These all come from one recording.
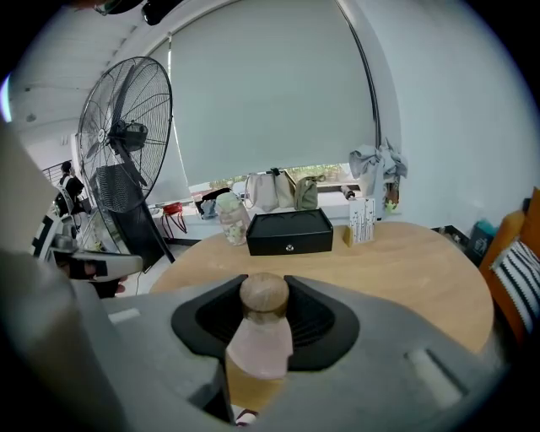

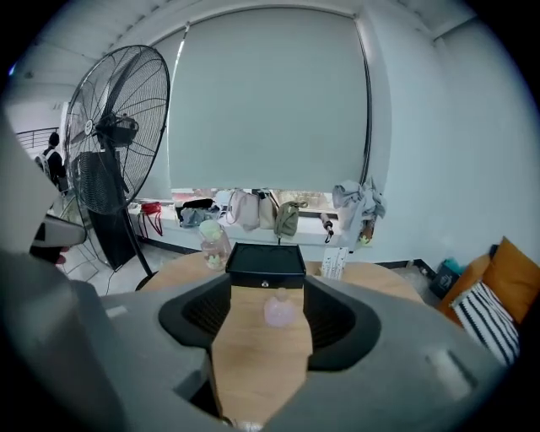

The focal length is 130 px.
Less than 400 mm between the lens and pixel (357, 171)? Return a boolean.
false

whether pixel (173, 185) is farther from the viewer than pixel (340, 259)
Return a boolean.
true

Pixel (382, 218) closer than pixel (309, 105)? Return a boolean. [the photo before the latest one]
true

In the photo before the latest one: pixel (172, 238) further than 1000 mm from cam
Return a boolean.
true

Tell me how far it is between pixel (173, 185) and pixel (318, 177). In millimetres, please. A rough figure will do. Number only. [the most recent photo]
1294

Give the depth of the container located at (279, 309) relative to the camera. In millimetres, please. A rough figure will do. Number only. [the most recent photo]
289

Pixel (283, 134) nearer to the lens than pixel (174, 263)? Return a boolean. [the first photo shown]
false

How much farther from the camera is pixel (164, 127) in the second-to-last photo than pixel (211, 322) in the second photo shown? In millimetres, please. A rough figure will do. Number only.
276

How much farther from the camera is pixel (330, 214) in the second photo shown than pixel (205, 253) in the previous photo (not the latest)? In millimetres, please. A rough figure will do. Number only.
641

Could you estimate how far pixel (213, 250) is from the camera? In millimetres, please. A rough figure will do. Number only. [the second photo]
391

